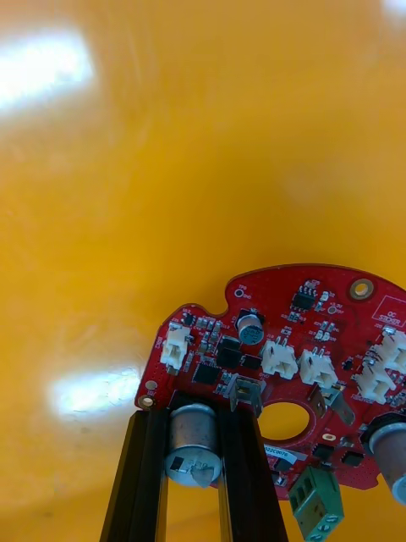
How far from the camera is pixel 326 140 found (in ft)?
0.375

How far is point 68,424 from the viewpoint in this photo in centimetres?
13.9

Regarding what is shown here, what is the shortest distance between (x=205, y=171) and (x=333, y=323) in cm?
6.3

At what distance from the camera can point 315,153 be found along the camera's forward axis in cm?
11.5

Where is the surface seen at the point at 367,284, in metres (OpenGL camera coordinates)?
(0.048, -0.006, -0.093)

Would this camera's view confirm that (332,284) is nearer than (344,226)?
Yes

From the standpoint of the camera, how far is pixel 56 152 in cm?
10.3

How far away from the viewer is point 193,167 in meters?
0.111

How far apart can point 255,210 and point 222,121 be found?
0.105 feet

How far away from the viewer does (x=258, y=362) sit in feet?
0.335

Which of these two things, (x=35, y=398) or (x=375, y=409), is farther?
(x=35, y=398)

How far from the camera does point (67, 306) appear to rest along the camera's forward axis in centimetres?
12.1

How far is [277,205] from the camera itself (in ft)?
0.393

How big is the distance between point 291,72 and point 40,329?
12.4 centimetres

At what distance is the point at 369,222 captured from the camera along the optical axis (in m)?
0.127

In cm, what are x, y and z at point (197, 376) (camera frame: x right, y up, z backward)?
(0.1, -3.5, -10.4)

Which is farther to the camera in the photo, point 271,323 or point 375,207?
point 375,207

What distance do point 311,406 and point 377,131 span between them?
97mm

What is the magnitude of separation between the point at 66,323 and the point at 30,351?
18 mm

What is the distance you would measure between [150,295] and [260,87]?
0.262 feet

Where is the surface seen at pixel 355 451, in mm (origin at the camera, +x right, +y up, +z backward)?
(56, -66, -114)
